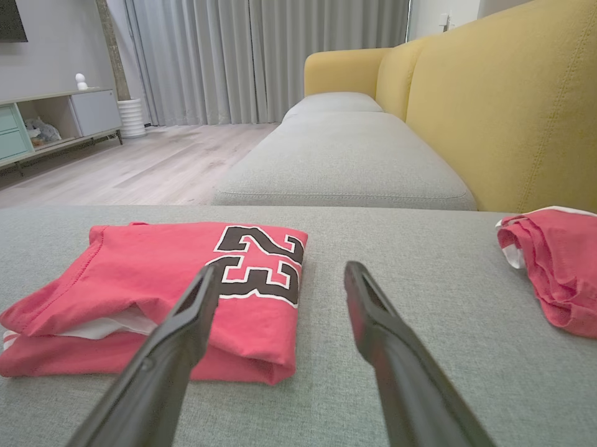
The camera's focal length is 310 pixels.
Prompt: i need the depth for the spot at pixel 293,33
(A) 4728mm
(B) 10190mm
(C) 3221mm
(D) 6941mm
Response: (C) 3221mm

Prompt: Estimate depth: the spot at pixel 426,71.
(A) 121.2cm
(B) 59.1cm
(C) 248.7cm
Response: (A) 121.2cm

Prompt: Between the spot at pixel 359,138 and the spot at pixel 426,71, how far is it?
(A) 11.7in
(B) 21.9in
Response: (B) 21.9in

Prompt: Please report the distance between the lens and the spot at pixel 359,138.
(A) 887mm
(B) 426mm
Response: (A) 887mm

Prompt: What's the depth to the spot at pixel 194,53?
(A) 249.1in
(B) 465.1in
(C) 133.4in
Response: (C) 133.4in

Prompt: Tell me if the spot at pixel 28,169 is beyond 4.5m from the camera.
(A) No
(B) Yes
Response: (A) No

